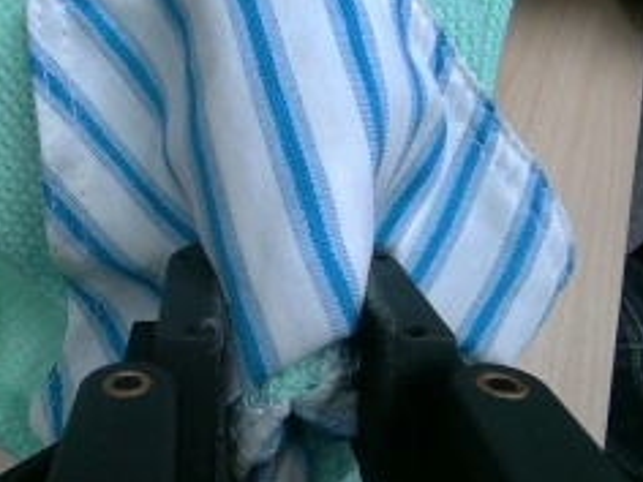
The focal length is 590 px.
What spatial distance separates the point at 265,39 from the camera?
8.7 centimetres

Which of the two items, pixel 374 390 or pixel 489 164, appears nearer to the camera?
pixel 374 390

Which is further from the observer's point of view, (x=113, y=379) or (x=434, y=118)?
(x=434, y=118)

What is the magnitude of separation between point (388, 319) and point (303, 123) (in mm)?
30

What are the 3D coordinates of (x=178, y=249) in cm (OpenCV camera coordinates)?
(-2.7, 0.2, 10.7)

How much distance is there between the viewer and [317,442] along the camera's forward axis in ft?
0.307

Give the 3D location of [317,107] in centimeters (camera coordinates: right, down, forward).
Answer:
(-0.1, -1.9, 8.8)

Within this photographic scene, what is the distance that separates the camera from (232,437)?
0.085m

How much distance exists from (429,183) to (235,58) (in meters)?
0.040

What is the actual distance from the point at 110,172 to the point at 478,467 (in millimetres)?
73

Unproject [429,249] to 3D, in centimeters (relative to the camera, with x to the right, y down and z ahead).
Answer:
(1.8, 0.1, 10.6)

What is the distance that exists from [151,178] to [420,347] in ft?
0.180

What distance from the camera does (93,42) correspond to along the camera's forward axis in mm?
96

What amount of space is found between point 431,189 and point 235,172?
0.123 feet

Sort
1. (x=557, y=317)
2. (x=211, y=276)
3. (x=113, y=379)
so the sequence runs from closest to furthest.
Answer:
(x=113, y=379), (x=211, y=276), (x=557, y=317)

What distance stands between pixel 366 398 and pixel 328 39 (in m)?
0.053

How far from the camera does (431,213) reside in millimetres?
107

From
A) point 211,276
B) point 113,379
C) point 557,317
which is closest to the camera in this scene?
point 113,379

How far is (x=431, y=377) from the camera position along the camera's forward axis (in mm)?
79

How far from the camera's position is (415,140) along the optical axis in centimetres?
10.2

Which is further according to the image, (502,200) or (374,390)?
(502,200)

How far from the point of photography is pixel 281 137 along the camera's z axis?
0.086 meters

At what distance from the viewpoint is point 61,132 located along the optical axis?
0.096m
